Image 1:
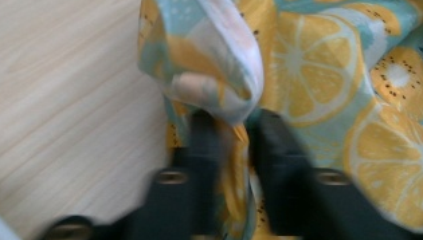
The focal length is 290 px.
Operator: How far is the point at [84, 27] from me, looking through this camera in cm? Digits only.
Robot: 22.5
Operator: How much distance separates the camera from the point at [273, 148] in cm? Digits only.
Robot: 8.1
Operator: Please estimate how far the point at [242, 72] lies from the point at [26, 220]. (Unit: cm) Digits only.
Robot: 14.3
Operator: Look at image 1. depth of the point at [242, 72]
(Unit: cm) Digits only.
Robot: 8.7
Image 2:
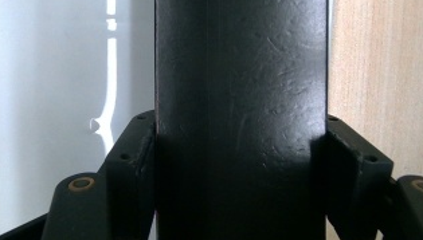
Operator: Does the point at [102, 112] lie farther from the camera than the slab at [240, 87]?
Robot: Yes.
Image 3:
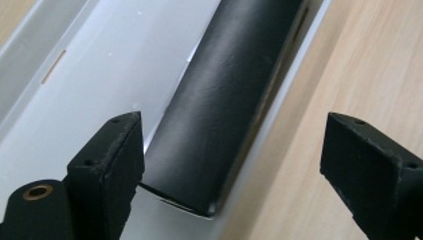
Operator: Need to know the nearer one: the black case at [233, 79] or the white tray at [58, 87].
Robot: black case
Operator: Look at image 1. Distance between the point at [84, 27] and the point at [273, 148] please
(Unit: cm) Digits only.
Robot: 20.1
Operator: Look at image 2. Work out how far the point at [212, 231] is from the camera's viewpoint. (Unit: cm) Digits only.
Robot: 8.1
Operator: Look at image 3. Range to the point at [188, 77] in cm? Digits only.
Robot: 16.9
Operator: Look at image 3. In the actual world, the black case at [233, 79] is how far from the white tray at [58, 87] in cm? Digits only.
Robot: 16.3
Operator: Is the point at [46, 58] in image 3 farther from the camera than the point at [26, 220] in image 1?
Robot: Yes.
